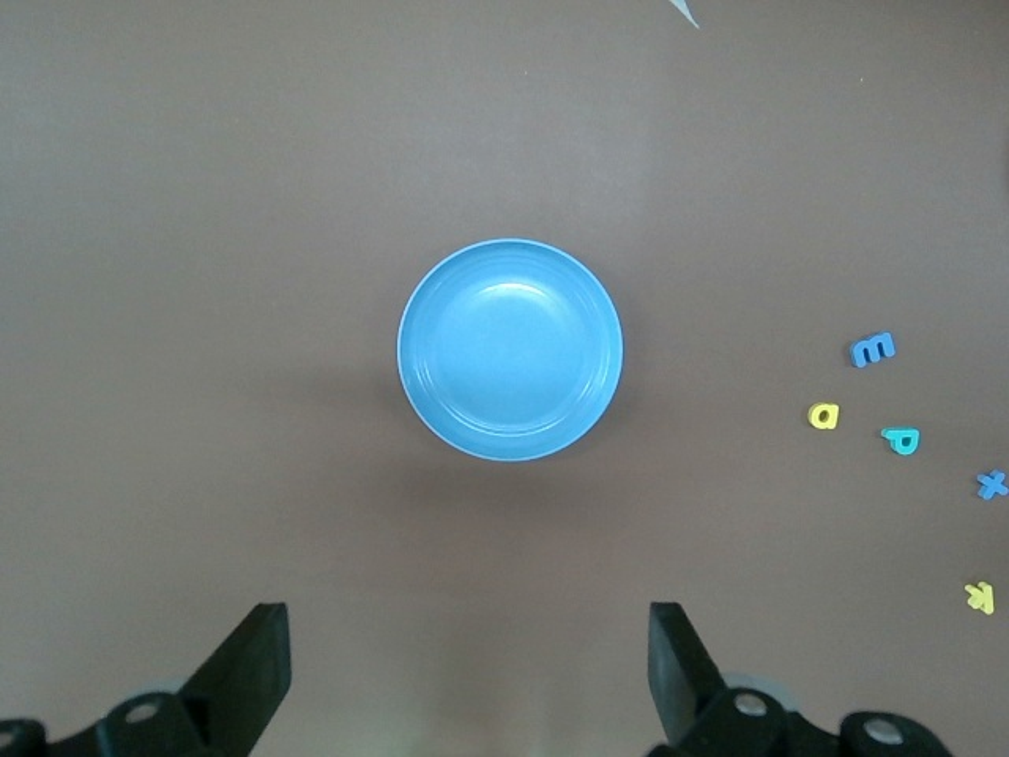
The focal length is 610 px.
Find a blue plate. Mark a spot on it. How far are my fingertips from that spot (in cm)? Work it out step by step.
Where the fingertips would meet: at (471, 616), depth ≈ 16.4 cm
Blue plate: at (510, 347), depth ≈ 54.9 cm
Ahead = object depth − fingertip depth = 54.9 − 16.4 = 38.5 cm
Right of the fingertips ≈ 1.1 cm
Down from the fingertips ≈ -9.6 cm
Distance = √(ahead² + right² + down²) = √(38.5² + 1.1² + (-9.6)²) = 39.7 cm
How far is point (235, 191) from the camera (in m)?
0.529
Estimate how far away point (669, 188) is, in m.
0.533
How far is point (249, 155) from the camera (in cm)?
52.3
